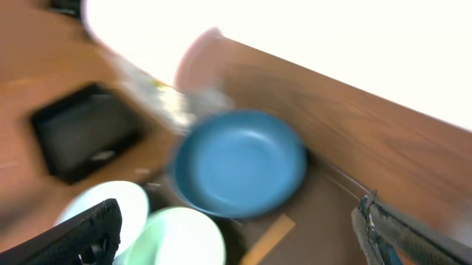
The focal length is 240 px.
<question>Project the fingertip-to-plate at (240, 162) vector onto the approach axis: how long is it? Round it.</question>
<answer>Estimated 28 cm.</answer>
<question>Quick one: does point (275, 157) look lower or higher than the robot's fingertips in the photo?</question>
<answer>Point (275, 157) is higher in the photo.</answer>
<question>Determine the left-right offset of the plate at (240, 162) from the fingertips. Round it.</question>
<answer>I'd say 1 cm right.</answer>
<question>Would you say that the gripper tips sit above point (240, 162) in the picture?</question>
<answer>No.</answer>
